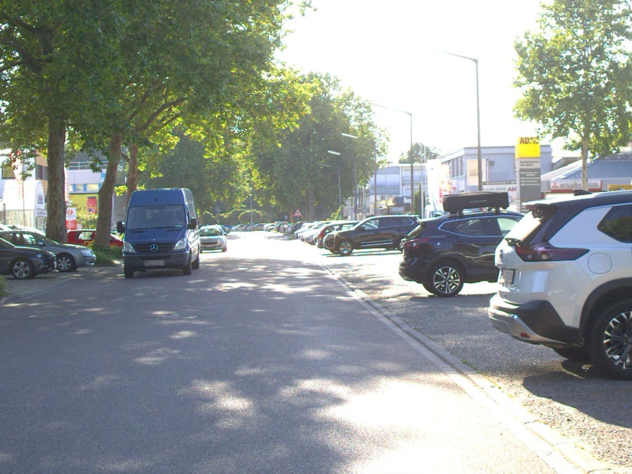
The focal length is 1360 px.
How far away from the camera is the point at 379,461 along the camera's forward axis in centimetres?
804

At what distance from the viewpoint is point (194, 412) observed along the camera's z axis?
33.0ft

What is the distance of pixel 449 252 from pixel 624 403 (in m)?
15.7

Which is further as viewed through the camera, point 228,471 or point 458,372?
point 458,372

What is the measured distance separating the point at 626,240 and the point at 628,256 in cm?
17

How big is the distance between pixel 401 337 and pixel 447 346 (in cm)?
158

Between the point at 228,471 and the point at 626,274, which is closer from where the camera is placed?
the point at 228,471

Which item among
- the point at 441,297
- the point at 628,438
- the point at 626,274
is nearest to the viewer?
the point at 628,438

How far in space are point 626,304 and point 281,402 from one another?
3.42 metres

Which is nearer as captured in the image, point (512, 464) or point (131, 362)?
point (512, 464)

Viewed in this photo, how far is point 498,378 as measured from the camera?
40.2 ft

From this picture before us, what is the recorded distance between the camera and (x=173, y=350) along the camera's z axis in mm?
15069

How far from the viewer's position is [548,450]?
8.55 meters

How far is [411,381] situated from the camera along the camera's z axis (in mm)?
12169

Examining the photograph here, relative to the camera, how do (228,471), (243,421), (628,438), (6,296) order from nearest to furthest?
1. (228,471)
2. (628,438)
3. (243,421)
4. (6,296)

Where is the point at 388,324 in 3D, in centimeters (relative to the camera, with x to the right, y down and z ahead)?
(105, 127, 1977)

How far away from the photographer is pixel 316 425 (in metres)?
9.45

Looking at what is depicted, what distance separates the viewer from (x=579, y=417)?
32.7 ft

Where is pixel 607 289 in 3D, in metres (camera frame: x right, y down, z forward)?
(2.59, 0.47, 12.16)

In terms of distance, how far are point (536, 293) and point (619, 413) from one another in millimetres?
2479

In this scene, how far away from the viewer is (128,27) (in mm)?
30165

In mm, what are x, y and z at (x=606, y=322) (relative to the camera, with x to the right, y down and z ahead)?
(2573, 750, 12097)

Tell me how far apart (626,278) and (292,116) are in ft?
174
